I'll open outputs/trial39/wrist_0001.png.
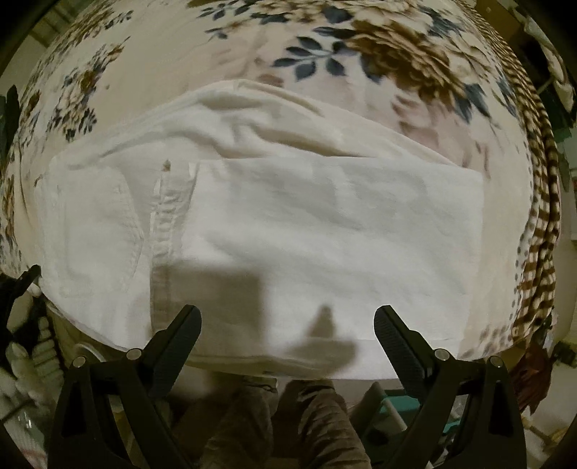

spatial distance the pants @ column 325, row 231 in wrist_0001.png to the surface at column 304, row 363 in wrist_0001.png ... 90 mm
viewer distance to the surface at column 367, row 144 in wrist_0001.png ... 127 mm
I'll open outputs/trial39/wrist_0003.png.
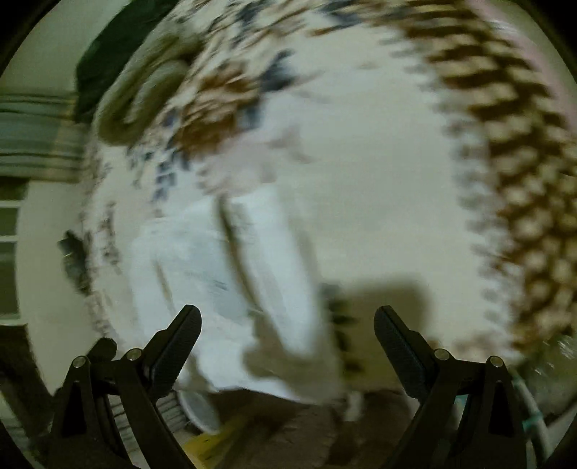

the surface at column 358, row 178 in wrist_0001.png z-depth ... 129 mm
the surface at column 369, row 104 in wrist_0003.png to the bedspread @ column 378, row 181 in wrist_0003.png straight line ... 54 mm
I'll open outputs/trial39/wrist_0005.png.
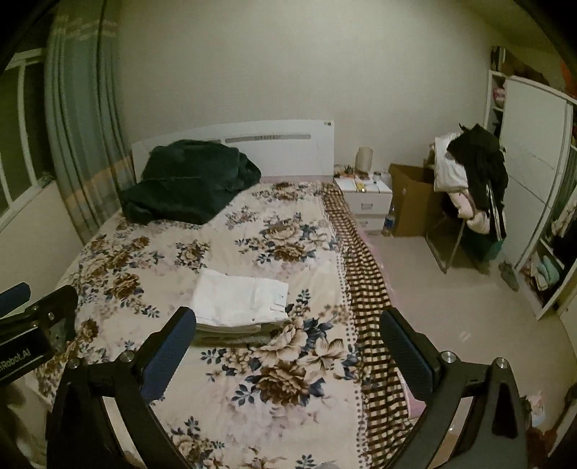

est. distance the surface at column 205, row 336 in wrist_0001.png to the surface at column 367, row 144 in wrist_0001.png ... 166 mm
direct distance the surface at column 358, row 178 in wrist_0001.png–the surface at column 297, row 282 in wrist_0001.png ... 75 mm
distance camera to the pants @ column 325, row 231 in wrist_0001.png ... 132 mm
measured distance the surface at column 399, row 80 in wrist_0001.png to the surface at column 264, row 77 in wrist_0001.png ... 106 mm
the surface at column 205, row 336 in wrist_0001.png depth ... 135 mm
